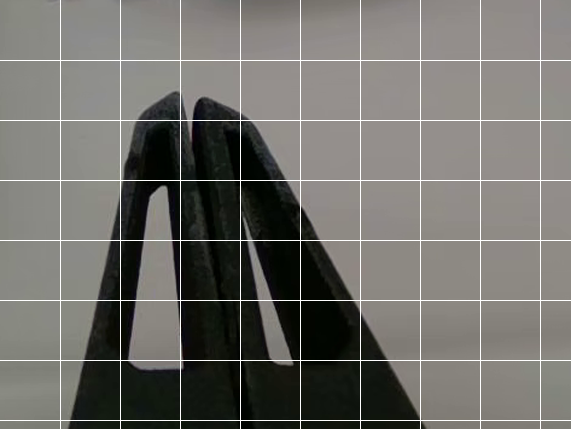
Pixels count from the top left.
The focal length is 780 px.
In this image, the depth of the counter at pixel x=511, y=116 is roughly 10.3 in.
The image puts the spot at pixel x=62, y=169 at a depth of 8.8 in.
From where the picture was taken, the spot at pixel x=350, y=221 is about 9.1 in away.
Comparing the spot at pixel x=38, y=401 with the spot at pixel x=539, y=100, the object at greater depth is the spot at pixel x=539, y=100.
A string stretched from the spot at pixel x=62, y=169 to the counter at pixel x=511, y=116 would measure 5.6 in.
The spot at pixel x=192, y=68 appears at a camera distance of 10.0 in.
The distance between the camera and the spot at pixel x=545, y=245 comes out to 9.2 in.
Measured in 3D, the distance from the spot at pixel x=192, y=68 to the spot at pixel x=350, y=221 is 2.9 in.
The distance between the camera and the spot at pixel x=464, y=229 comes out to 9.2 in.
